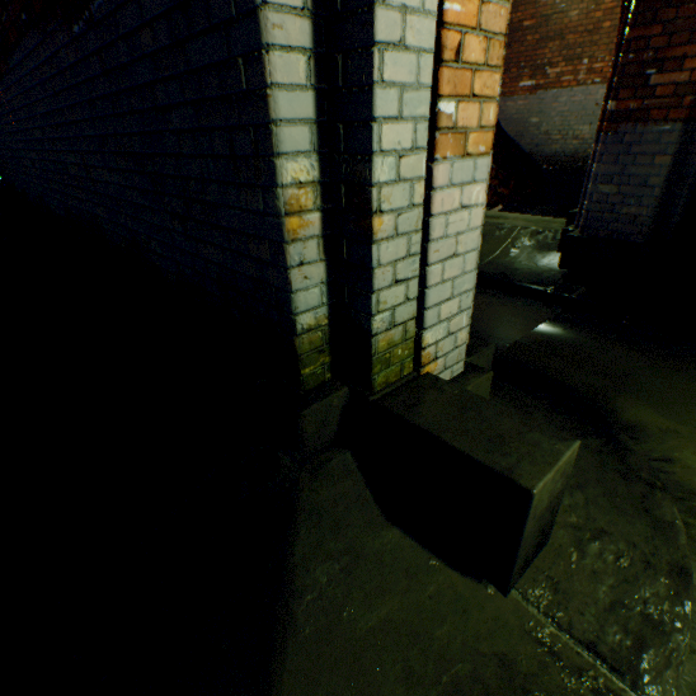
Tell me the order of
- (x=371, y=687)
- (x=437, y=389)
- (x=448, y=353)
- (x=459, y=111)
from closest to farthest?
1. (x=371, y=687)
2. (x=459, y=111)
3. (x=437, y=389)
4. (x=448, y=353)

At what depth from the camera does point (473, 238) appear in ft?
5.82

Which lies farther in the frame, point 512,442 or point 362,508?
point 362,508

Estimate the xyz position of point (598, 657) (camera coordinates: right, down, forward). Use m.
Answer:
(0.84, 1.04, 1.33)

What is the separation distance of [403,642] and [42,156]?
5.23m

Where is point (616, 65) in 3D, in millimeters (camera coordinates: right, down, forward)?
(2714, -2847, 4202)

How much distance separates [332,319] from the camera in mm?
1733

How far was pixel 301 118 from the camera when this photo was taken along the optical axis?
1337mm

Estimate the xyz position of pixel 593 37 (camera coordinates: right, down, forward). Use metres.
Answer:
(4.98, -6.27, 8.44)

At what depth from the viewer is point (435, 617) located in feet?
4.61

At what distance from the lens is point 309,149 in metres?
1.39

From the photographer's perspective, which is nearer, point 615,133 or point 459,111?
point 459,111

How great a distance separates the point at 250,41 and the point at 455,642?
6.60 feet

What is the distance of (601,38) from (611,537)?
10.4 meters

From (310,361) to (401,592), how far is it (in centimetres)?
95

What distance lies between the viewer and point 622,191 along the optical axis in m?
4.25

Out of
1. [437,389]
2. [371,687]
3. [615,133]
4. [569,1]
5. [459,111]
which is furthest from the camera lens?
[569,1]

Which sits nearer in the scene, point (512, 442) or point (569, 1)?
point (512, 442)

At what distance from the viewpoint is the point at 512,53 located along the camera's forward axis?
9.64 m

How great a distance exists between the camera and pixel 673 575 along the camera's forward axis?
5.17ft

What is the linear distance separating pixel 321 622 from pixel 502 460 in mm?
814

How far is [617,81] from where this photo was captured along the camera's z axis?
158 inches

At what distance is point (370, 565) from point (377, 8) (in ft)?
5.82
